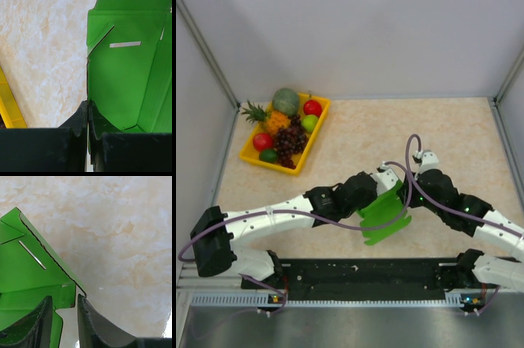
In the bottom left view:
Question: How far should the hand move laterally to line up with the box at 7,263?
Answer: 6 centimetres left

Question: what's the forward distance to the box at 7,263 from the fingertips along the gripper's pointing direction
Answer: about 5 centimetres

